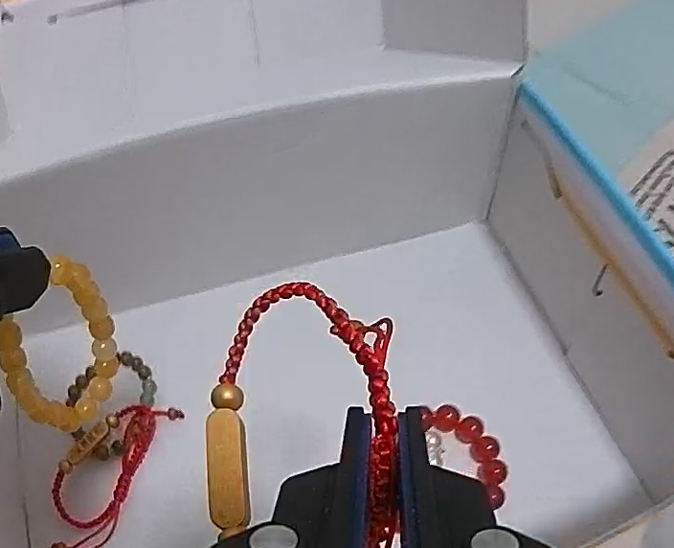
**Question:** Let me know the depth of the spot at pixel x=382, y=139. Measure in cm.
**Answer:** 32.1 cm.

**Question:** I'm trying to tell which is farther from the camera, the spot at pixel x=592, y=511 or the spot at pixel x=403, y=227.
**Answer:** The spot at pixel x=403, y=227.

**Question:** What is the direct line distance between the spot at pixel x=403, y=227 and the spot at pixel x=592, y=511? Measure in cm.
**Answer:** 21.0 cm.

